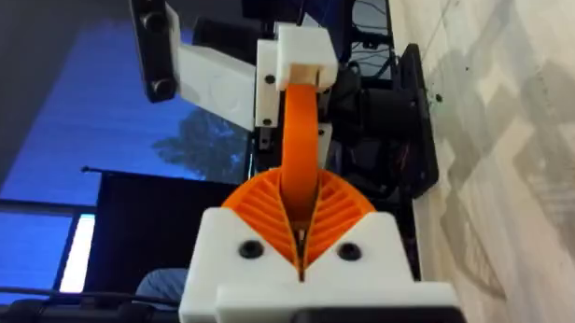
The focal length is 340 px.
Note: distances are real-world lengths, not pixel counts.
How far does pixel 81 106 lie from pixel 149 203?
148.8 centimetres

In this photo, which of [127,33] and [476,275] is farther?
[127,33]

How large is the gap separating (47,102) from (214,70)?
2728 mm

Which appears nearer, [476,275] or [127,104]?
[476,275]

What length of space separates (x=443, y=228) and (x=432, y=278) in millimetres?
57

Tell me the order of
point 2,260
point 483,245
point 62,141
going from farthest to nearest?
point 62,141 → point 2,260 → point 483,245

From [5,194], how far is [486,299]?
110.08 inches

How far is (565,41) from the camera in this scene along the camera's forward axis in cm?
21.9

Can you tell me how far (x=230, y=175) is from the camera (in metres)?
2.458

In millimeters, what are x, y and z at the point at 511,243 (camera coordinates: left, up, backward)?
(-165, -61, -251)

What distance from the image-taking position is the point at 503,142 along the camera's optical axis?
26.9 centimetres

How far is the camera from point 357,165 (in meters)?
1.626

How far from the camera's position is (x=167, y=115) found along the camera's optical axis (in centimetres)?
254.9

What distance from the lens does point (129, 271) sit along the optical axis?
4.379ft

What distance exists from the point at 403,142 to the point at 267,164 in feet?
0.639

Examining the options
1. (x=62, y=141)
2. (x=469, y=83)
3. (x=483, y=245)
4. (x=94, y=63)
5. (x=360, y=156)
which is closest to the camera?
(x=483, y=245)

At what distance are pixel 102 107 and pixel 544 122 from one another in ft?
9.037

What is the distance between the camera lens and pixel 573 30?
214 millimetres

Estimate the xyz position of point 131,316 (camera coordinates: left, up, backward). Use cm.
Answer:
(14.6, -14.6, -32.4)

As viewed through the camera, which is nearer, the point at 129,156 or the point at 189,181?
the point at 189,181

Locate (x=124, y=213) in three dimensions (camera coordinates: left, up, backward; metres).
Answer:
(0.665, -0.212, -1.409)

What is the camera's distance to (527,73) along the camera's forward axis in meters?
0.250

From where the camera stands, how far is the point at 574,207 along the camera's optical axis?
0.662 feet
